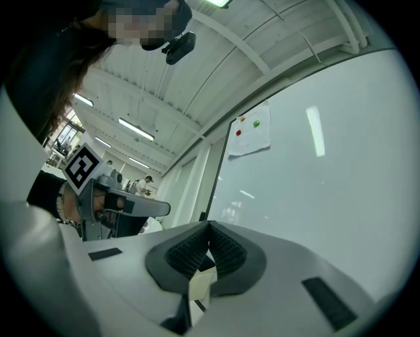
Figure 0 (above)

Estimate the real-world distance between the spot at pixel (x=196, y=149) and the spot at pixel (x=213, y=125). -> About 0.82 metres
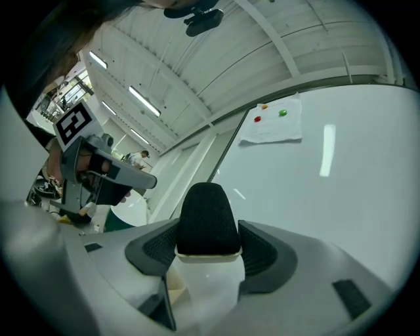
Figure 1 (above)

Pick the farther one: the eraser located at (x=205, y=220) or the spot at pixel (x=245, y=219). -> The spot at pixel (x=245, y=219)
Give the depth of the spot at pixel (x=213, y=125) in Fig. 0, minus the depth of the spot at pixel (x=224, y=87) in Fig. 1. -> 0.56 metres
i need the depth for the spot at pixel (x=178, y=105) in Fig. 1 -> About 2.10 metres
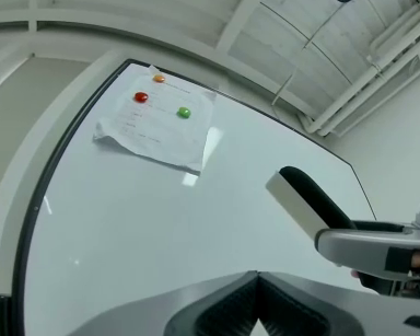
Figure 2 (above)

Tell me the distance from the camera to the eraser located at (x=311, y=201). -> About 0.12 metres
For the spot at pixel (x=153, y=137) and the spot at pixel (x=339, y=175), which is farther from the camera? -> The spot at pixel (x=339, y=175)
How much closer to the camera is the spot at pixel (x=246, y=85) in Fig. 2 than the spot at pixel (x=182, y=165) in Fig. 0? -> 1.83 metres
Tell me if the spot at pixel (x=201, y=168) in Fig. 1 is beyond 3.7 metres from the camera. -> Nope
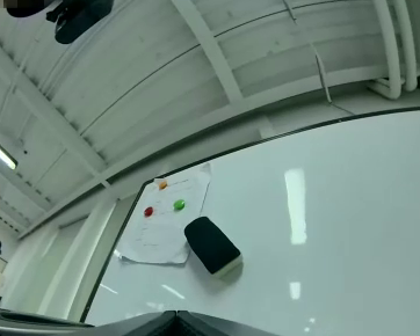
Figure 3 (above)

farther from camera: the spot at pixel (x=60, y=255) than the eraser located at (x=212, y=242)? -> Yep
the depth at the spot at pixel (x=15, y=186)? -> About 1.94 metres
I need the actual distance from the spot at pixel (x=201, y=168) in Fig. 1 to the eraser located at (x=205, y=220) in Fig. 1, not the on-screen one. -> About 1.53 metres
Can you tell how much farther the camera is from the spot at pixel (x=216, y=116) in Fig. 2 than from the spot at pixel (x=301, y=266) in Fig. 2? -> About 0.19 metres
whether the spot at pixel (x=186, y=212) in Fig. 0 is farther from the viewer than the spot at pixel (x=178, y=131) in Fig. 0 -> Nope
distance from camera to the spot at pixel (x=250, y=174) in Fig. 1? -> About 0.22 metres
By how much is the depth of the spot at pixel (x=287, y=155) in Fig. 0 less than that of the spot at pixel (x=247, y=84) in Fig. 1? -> 0.94 metres
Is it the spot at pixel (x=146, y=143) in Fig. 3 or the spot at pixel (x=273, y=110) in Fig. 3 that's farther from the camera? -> The spot at pixel (x=146, y=143) in Fig. 3
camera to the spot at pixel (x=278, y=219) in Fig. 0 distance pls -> About 0.17 metres
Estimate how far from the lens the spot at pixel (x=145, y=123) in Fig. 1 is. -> About 3.51 metres
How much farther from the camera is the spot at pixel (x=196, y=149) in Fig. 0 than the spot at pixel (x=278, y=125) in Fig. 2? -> 1.91 metres
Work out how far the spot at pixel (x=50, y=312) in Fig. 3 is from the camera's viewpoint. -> About 0.73 metres
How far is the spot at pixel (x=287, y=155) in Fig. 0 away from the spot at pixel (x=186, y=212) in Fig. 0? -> About 1.69 metres
